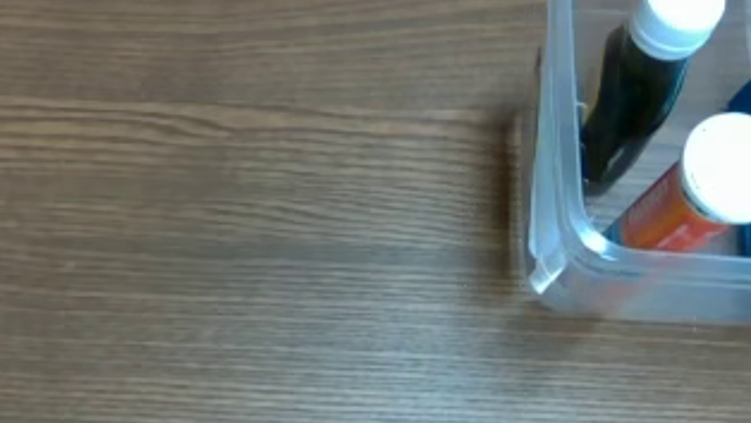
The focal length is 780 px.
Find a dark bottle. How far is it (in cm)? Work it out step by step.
Pixel: (649, 48)
Endpoints: (603, 58), (675, 97)
Size in the image = sqrt((675 - 603)^2 + (97 - 58)^2) = 82 px
Real size ≈ 3.2 cm
Distance = focal length * real size / size in the image = 780 * 3.2 / 82 = 30.4 cm
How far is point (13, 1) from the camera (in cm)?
39.3
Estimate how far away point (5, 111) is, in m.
0.373
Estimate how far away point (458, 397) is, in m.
0.345
